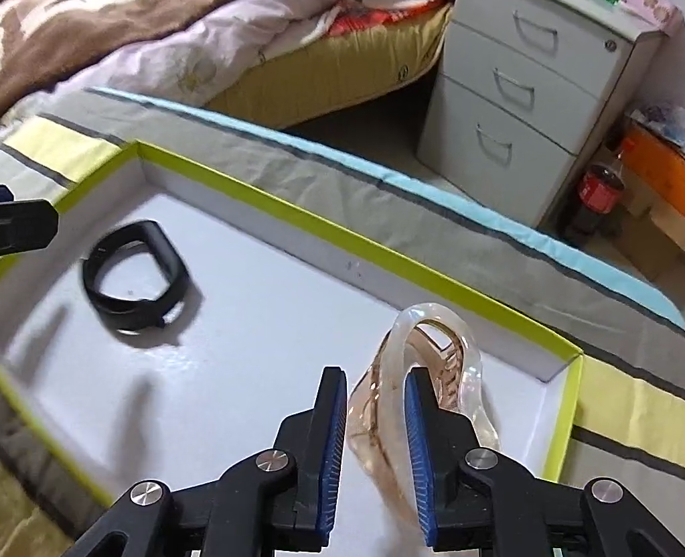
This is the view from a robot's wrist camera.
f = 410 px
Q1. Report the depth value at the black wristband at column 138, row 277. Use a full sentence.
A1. Seen from the camera, the black wristband at column 138, row 277 lies at a depth of 20.3 cm.

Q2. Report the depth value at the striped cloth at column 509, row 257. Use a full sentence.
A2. Seen from the camera, the striped cloth at column 509, row 257 lies at a depth of 23.4 cm.

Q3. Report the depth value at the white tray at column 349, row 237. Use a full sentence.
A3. Seen from the camera, the white tray at column 349, row 237 lies at a depth of 19.3 cm.

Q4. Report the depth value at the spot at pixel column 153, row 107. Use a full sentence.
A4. Seen from the camera, the spot at pixel column 153, row 107 lies at a depth of 30.1 cm.

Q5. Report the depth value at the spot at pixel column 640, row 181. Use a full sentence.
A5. Seen from the camera, the spot at pixel column 640, row 181 lies at a depth of 78.4 cm.

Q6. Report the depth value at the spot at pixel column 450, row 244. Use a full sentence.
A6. Seen from the camera, the spot at pixel column 450, row 244 lies at a depth of 23.6 cm.

